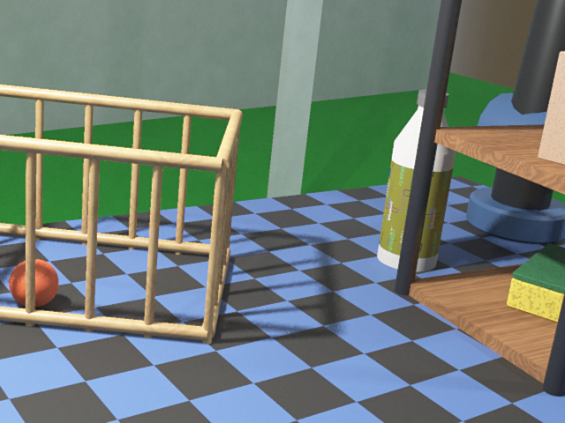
1. Determine whether the ball at (x=41, y=283) or the spot at (x=507, y=292) is closer to the camera.
The ball at (x=41, y=283)
2. Estimate how far from the lens the spot at (x=430, y=23) is.
About 576.5 cm
3. Compare the depth of the spot at (x=30, y=236) and the spot at (x=463, y=275). Which is farther?
The spot at (x=463, y=275)
4. What distance is there between the ball at (x=41, y=283) and the spot at (x=282, y=144)?
About 183.3 cm
5. I need to know which of the spot at (x=93, y=209) and the spot at (x=380, y=197) is farther from the camera.
The spot at (x=380, y=197)
